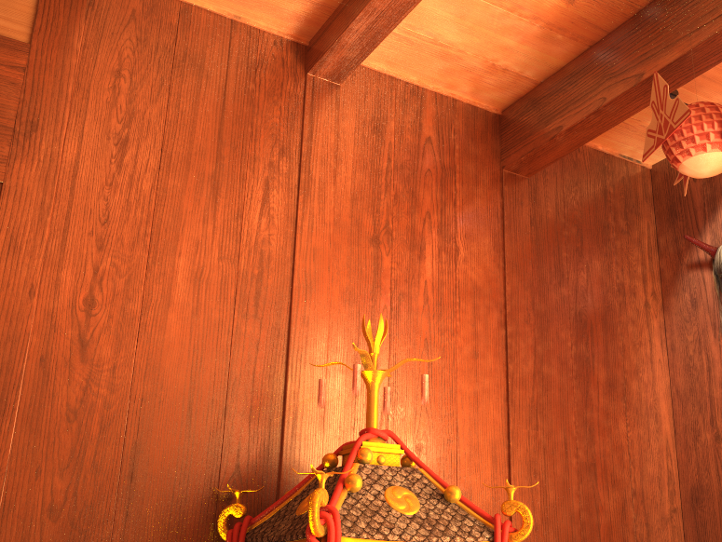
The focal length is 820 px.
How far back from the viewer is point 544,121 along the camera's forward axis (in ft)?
9.46

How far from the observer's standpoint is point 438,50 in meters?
2.81

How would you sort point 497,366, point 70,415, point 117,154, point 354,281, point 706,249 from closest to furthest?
point 70,415 < point 117,154 < point 354,281 < point 497,366 < point 706,249

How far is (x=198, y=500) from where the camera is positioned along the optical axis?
2.19 m

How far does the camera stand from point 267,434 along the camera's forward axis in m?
2.34

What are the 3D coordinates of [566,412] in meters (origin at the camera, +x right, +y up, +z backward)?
(0.73, -0.50, -2.88)

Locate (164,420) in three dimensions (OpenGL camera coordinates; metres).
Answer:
(-0.52, -0.39, -2.22)

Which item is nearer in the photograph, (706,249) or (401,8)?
(401,8)

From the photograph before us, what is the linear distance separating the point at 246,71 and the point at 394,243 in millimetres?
722

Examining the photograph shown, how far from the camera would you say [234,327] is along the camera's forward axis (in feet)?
7.82

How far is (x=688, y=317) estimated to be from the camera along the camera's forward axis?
3.15m

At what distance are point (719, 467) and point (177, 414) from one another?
193cm

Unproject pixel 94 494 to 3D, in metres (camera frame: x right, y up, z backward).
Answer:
(-0.65, -0.55, -2.08)

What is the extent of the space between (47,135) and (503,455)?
168 centimetres

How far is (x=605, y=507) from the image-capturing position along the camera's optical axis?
9.30ft

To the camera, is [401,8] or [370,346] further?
[401,8]

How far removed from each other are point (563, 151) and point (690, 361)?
38.6 inches

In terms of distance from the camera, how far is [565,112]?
279cm

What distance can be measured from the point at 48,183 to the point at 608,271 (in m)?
2.04

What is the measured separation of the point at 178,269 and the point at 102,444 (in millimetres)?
516

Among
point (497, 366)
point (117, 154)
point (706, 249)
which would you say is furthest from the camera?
point (706, 249)

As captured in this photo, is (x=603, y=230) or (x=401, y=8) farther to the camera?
(x=603, y=230)

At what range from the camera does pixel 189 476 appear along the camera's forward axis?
2202mm
